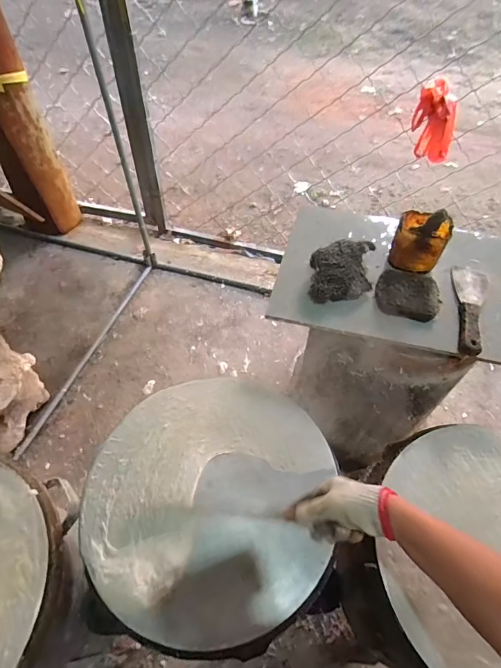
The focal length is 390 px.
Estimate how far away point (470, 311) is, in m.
0.692
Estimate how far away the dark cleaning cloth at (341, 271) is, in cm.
73.8
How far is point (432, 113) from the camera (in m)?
1.468
